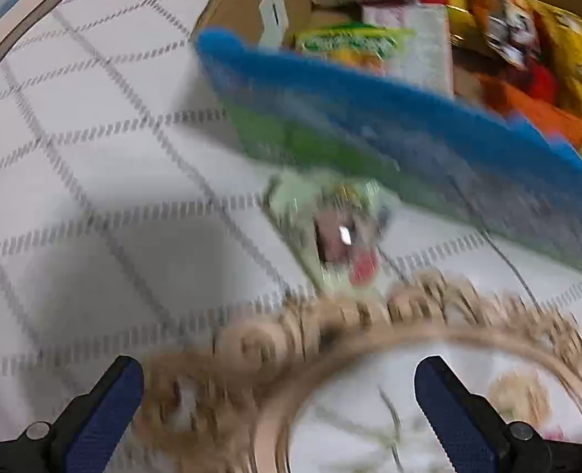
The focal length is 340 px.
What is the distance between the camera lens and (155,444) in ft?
0.389

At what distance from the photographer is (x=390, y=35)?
0.163m

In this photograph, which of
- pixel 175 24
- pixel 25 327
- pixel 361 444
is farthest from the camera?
pixel 175 24

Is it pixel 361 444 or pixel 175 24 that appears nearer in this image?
pixel 361 444

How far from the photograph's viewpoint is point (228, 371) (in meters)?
0.136

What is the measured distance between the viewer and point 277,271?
15.4 centimetres

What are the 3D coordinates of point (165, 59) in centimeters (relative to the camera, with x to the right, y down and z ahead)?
(-6.8, -9.9, 16.2)

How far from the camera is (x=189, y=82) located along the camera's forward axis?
6.40 inches

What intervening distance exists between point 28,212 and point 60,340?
6.0cm

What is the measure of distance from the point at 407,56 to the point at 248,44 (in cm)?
9.1

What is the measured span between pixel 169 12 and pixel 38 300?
0.181 meters

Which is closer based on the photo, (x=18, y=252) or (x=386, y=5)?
(x=18, y=252)

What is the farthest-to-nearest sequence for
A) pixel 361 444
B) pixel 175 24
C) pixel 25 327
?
pixel 175 24 → pixel 361 444 → pixel 25 327

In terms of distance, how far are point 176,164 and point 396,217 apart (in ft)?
0.368

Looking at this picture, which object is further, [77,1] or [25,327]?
[77,1]

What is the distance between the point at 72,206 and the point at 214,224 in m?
0.067

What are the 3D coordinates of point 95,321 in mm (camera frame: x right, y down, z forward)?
(-81, 34, 122)

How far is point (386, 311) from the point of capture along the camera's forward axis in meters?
0.158

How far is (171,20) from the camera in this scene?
0.558 feet

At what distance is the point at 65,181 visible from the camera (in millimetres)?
131

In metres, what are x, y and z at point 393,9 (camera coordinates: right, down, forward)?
(0.064, -0.141, 0.171)

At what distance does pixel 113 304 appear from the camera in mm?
126
